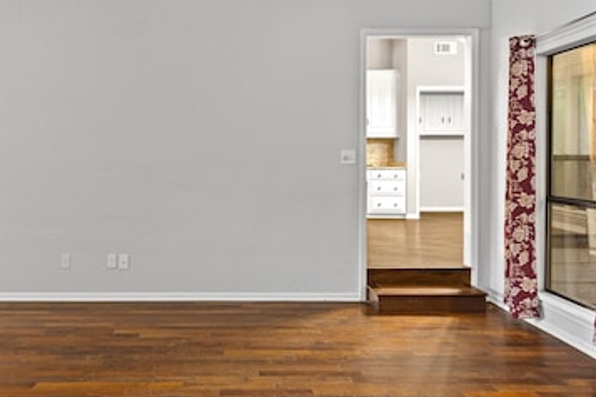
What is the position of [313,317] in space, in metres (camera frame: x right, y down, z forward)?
(0.11, 0.91, 5.39)

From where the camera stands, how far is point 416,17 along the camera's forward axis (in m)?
5.99

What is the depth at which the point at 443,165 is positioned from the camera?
1104 cm

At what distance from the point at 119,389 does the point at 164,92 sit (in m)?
2.88

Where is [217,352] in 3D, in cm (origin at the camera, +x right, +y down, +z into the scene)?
(-51, 97, 436)

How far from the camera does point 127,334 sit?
4.75 m

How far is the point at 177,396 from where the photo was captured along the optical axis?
11.7ft

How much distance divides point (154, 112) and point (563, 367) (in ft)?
11.8

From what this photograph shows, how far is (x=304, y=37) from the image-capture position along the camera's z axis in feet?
19.3

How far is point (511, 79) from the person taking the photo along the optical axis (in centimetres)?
542

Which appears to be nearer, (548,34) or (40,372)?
(40,372)

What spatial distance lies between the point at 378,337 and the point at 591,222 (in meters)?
1.67

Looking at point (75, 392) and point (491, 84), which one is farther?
point (491, 84)

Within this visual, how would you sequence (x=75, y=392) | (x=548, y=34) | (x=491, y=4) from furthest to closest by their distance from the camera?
(x=491, y=4) > (x=548, y=34) > (x=75, y=392)

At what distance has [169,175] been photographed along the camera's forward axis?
583 cm

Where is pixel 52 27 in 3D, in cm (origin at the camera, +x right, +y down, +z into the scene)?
(-208, -145, 564)

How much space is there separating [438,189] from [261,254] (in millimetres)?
5766

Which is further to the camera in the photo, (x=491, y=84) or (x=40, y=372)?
(x=491, y=84)

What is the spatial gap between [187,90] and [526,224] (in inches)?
114

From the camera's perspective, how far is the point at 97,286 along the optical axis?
5810mm

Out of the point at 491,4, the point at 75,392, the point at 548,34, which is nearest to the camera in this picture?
the point at 75,392

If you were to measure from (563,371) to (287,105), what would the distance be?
115 inches

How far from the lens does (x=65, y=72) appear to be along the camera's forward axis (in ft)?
18.6
